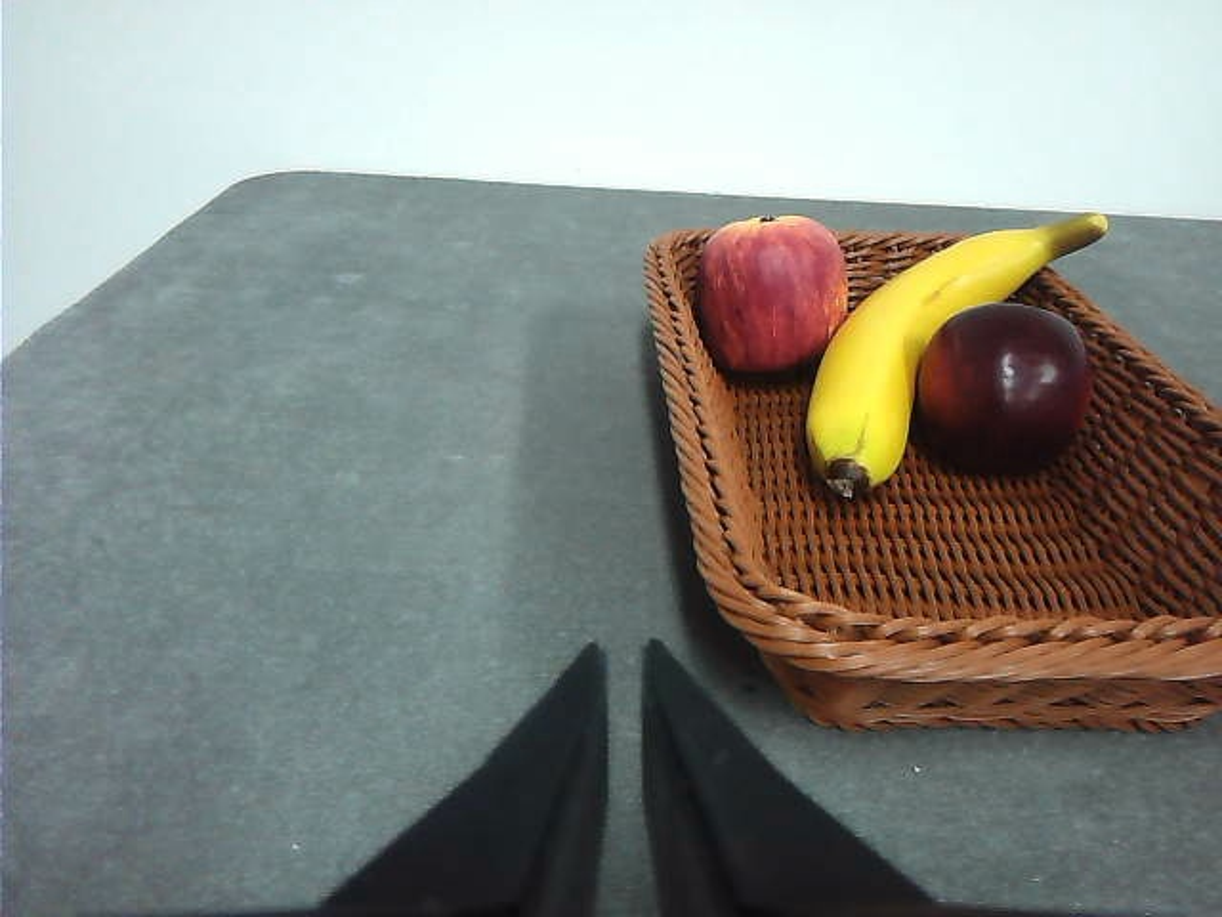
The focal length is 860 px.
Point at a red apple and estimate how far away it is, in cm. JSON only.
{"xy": [774, 277], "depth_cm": 36.4}
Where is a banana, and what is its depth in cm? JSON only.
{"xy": [860, 411], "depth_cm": 32.0}
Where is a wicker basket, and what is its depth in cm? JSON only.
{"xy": [1051, 597], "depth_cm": 29.3}
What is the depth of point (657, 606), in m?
0.29
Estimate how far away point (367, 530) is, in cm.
32.2
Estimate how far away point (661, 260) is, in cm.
39.9
